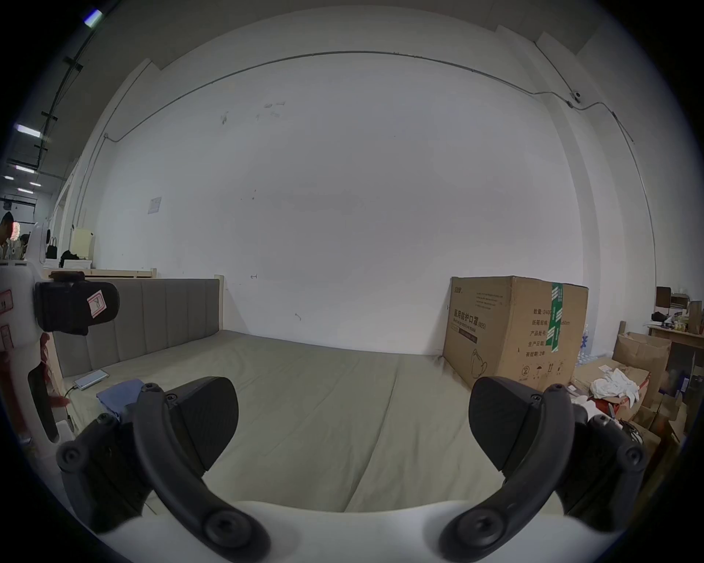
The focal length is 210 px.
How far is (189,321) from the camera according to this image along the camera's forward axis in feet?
3.093

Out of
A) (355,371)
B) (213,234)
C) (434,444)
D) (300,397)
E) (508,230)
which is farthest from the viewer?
(213,234)

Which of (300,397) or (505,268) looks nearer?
(300,397)

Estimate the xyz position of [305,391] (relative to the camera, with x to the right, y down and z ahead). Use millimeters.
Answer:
(-171, 399, 682)

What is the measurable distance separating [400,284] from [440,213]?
20.26 inches

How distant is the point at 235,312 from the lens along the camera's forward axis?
50.79 inches

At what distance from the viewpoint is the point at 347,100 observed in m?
1.216

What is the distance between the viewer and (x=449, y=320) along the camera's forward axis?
1.158m

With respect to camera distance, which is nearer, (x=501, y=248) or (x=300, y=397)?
(x=300, y=397)

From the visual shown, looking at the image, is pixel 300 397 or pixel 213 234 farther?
pixel 213 234

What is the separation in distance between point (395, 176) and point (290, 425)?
136.7cm

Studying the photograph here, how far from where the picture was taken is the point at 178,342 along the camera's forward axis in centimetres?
83.8

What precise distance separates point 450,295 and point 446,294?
0.088 feet

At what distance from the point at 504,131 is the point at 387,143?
1.068 metres

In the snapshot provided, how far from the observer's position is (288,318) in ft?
4.136

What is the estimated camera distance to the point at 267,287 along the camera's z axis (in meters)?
1.270

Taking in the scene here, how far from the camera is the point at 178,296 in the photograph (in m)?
0.857

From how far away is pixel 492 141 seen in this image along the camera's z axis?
112.1 cm

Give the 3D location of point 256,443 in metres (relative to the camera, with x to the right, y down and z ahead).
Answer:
(-0.235, 0.399, 0.377)

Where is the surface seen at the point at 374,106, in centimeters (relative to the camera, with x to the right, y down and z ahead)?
(17.3, -132.1, 119.8)

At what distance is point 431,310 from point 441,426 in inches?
30.40

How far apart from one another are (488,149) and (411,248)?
1.032 metres

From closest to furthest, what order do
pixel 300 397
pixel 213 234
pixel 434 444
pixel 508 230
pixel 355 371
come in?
pixel 434 444 → pixel 300 397 → pixel 355 371 → pixel 508 230 → pixel 213 234
